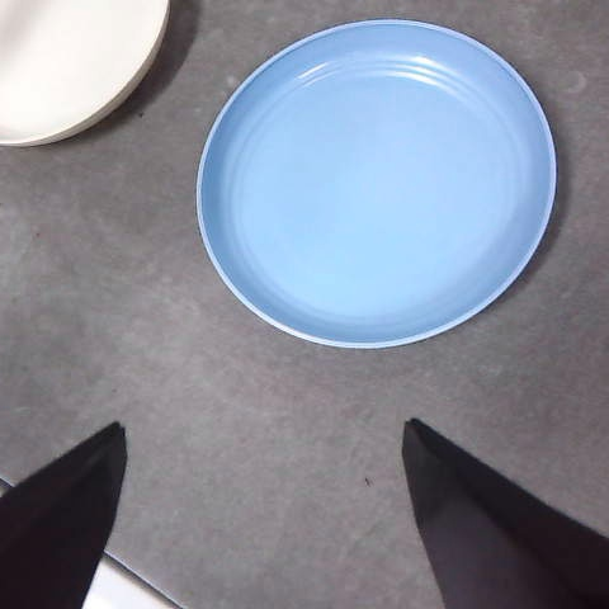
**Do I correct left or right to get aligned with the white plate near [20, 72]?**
Left

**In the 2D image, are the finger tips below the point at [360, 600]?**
No

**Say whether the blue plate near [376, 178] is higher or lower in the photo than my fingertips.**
Higher

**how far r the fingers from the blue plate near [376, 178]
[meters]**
About 0.26 meters

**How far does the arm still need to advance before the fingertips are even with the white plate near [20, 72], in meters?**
About 0.36 meters

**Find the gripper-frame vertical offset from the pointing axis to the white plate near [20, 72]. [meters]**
0.08 meters up

